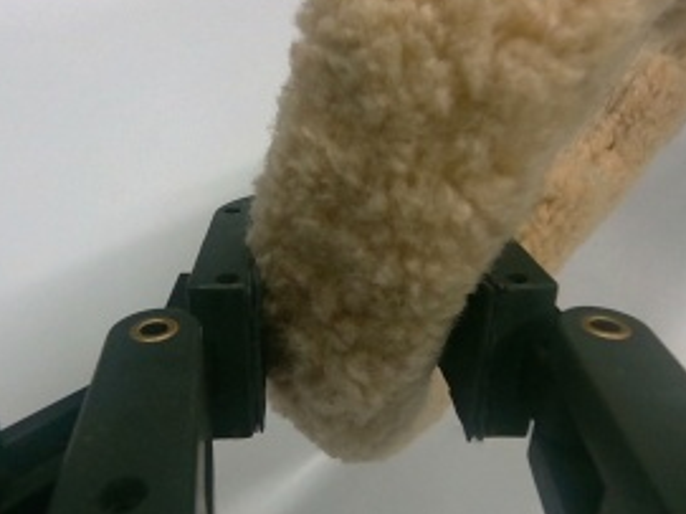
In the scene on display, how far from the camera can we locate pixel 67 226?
186mm

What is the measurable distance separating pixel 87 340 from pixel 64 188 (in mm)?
64

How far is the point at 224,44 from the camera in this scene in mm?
275

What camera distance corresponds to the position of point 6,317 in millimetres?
160

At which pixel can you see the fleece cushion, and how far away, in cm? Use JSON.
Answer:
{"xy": [434, 163], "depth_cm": 7.4}

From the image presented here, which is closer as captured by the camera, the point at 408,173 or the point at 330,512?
the point at 408,173

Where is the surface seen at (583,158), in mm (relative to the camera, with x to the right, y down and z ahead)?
(80, -33, 189)

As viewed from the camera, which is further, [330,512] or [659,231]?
[659,231]

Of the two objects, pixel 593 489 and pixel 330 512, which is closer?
pixel 593 489

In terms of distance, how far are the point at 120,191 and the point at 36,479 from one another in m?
0.156

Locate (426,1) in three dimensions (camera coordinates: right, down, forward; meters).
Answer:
(0.010, -0.031, 0.068)

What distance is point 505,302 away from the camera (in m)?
0.082

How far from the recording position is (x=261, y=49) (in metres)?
0.281

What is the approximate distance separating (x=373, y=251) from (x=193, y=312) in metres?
0.028

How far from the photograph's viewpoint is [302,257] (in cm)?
8.6

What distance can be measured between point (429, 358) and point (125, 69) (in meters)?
0.216

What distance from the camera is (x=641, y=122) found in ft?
0.691

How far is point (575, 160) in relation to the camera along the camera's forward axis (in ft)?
0.613
